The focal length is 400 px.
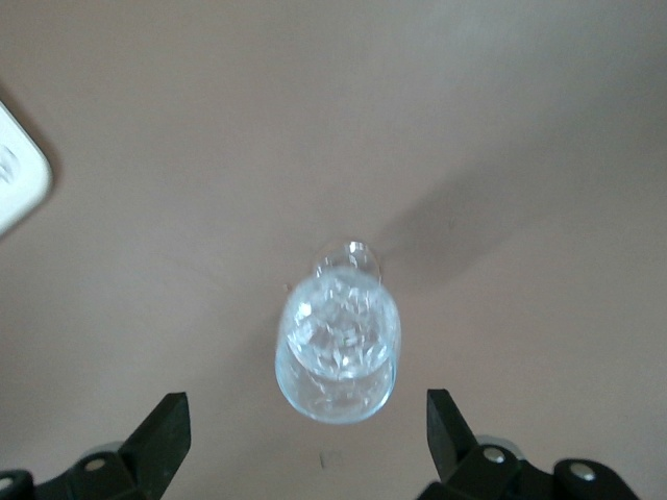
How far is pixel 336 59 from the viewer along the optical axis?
0.363m

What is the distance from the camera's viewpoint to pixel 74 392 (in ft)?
1.481

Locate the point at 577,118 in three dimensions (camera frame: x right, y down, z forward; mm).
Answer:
(218, -120, 360)

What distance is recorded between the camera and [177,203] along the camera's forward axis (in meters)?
0.400

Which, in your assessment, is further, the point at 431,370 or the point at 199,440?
the point at 199,440

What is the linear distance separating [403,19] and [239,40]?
0.489 feet

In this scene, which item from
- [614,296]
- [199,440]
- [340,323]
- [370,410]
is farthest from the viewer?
[199,440]

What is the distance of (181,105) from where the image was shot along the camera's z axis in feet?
1.247

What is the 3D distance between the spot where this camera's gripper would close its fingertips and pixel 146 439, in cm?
6.6

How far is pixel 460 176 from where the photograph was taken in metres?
0.377

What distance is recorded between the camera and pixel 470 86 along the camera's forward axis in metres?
0.361

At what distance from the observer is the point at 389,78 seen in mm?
364

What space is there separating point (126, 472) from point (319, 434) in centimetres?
37.3

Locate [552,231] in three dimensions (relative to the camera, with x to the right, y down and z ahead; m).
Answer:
(0.206, -0.019, 0.381)

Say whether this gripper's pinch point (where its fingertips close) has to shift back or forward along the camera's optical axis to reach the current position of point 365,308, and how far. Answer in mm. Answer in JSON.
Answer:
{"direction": "forward", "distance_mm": 107}

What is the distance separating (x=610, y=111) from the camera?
35.7 cm

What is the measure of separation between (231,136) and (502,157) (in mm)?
254

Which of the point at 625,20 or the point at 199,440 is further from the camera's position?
the point at 199,440

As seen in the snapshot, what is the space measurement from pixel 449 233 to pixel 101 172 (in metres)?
0.348

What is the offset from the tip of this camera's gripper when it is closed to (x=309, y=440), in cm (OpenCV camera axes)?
(-1.9, 14.9, 28.0)

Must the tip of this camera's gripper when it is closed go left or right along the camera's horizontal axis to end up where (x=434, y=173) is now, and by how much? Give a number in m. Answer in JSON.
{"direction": "right", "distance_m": 0.103}

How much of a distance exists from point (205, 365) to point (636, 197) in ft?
1.500

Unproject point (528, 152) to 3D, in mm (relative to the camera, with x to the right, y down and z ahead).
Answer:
(177, -91, 368)

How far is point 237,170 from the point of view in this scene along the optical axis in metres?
0.389

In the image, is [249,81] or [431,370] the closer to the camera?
[249,81]

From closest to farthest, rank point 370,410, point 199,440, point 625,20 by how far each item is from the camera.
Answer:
1. point 370,410
2. point 625,20
3. point 199,440

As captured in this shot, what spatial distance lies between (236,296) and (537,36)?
370 mm
